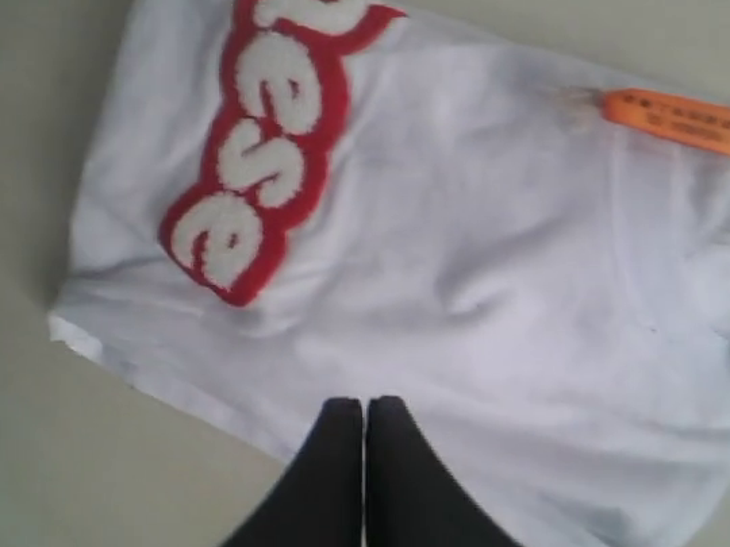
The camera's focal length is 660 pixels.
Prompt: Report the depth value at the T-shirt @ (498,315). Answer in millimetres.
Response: Estimated at 280 mm.

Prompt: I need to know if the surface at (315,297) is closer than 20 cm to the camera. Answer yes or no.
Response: No.

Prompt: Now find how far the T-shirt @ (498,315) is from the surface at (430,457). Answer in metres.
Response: Around 0.192 m.

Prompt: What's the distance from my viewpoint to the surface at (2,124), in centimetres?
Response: About 41.8 cm from the camera.

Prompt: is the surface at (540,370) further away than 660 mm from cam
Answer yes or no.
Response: No.

